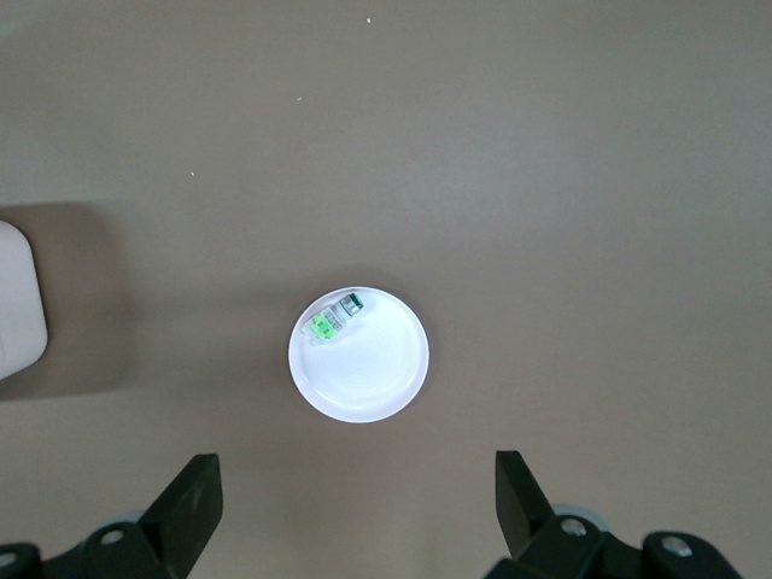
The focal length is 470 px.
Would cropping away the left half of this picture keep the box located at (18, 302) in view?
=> no
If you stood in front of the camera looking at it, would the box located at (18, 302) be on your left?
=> no
